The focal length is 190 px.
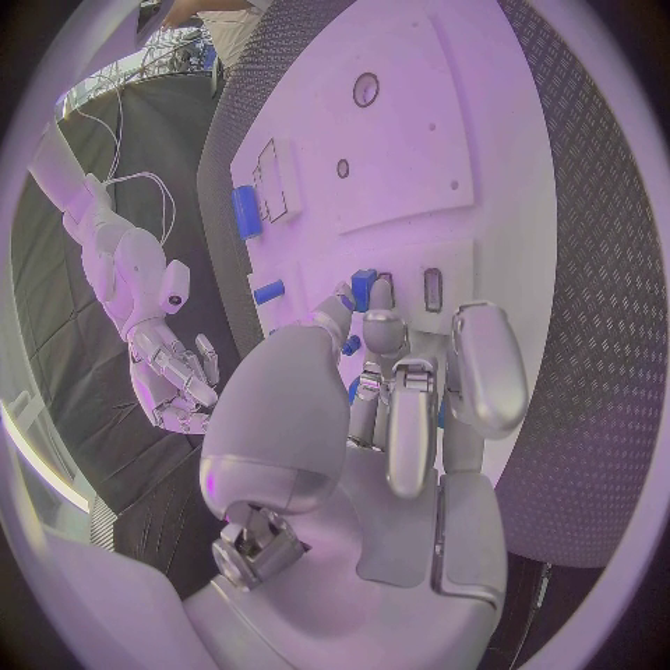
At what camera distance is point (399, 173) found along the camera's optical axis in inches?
3.97

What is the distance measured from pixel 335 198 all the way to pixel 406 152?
6.7 centimetres

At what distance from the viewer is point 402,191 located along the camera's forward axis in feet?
0.342

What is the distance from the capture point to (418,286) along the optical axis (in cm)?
12.1

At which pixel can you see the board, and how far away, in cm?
(405,155), 9.4 cm

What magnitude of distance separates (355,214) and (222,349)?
1225mm

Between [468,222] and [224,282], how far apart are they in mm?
573

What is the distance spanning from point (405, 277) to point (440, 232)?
3.4cm

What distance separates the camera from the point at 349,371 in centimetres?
21.8

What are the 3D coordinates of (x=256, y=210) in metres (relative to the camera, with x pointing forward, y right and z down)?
(0.225, -0.115, -0.140)

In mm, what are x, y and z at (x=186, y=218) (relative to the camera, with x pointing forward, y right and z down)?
(736, -811, -504)

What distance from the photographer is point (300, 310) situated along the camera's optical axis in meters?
0.224

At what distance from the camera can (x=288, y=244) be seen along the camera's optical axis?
213 mm

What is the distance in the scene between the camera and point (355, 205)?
0.431 ft

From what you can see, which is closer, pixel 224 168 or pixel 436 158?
pixel 436 158

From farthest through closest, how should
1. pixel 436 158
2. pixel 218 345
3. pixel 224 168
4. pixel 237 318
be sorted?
pixel 218 345, pixel 237 318, pixel 224 168, pixel 436 158

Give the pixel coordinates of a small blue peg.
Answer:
[363,289]

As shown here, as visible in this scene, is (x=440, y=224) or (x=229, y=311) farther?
(x=229, y=311)

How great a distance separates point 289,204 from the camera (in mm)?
167
